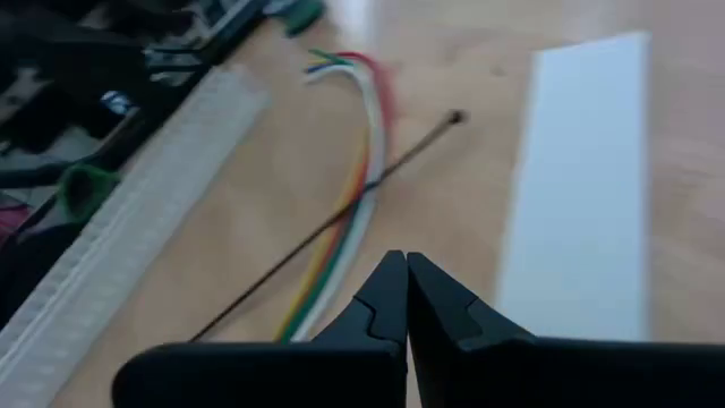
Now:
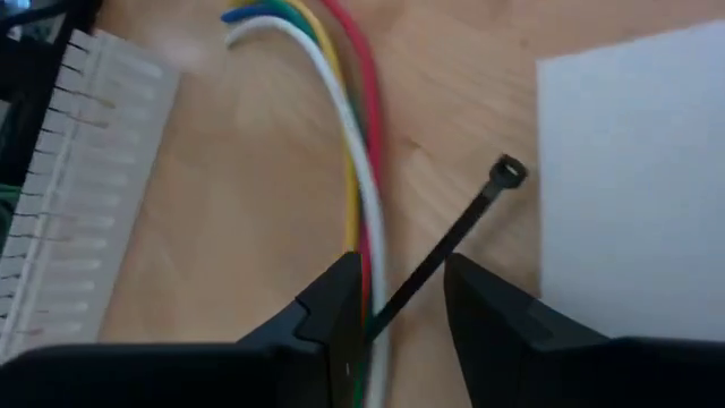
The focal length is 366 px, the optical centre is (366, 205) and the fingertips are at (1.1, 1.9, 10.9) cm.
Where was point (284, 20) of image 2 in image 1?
[347, 66]
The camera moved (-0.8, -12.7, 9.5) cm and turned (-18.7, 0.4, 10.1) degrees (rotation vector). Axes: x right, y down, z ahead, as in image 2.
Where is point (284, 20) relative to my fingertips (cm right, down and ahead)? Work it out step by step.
In image 1: (347, 66)
Lens distortion: small
With the camera's turn undone = (347, 66) rotated by (18.7, -0.4, -10.1) degrees = (299, -89)
Parallax in y = -89 - 20 = -109 px
Pixels from centre = -89 - 205 = -294 px
Depth = (focal length · move down - pixels from centre · move ahead) / parallax = (366 · (-12.7) - (-294) · 9.5) / (-109) = (-4648.2 - (-2793)) / (-109) = -1855.2 / (-109) = 17.0 cm
Right of the camera = (x - centre x) · depth / focal length = (284 - 366) · 17.0 / 366 = -3.8 cm
Down from the camera = (y - centre y) · depth / focal length = (20 - 205) · 17.0 / 366 = -8.6 cm
Offset = (right, down, depth) - fingertips = (-3.8, -8.6, 17.0) - (1.1, 1.9, 10.9) = (-4.9, -10.5, 6.1) cm
Between the fingers? no
